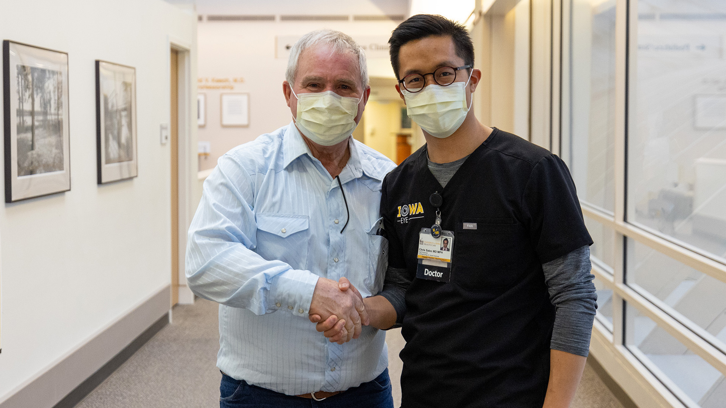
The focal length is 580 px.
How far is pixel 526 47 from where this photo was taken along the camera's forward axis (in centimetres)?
490

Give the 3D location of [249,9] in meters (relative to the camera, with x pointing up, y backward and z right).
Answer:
(3.39, -10.02, -1.97)

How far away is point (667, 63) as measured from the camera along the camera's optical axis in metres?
3.33

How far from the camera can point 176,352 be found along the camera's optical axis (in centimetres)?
452

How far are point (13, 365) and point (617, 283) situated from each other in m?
3.38

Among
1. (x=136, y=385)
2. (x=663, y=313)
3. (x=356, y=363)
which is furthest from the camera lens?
(x=136, y=385)

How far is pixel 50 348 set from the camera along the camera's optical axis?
3244 millimetres

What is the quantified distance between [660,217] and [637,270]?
0.40 m

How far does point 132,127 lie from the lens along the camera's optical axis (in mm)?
4422

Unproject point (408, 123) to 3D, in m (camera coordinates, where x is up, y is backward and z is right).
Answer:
(1.98, -14.20, 1.11)

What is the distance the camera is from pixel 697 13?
9.71 ft

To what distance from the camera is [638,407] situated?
3107mm

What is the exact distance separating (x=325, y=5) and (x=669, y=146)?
25.2 feet

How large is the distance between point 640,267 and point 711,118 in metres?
1.01

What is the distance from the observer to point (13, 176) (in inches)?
111

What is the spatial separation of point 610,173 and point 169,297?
3.81 metres

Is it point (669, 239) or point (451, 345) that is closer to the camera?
point (451, 345)

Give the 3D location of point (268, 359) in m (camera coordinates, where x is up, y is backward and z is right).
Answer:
(-0.42, -1.55, -0.25)

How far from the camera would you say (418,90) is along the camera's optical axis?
1.49 m

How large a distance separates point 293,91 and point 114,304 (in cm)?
304

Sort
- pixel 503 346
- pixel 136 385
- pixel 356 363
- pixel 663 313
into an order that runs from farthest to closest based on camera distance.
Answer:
pixel 136 385 → pixel 663 313 → pixel 356 363 → pixel 503 346

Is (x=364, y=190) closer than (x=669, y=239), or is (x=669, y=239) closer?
(x=364, y=190)

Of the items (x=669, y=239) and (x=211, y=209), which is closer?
(x=211, y=209)
